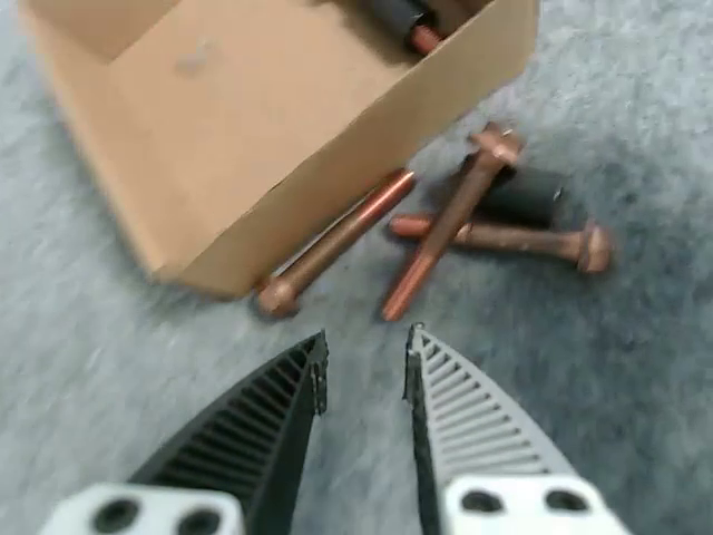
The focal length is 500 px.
Along the viewing direction, how far away is the box near (369, 110) (millimeters)?
156 millimetres.
What distance is the spot at (150, 365) from the camera at (millimeters)?
213 millimetres.
Is the spot at (273, 73) further back in the scene than the spot at (433, 133)? (Y/N)
Y.
What's the depth of the spot at (266, 515) in this frame (millimeters)?
82 millimetres.
What is the depth value of the spot at (592, 501) (millimeters)?
72 millimetres.
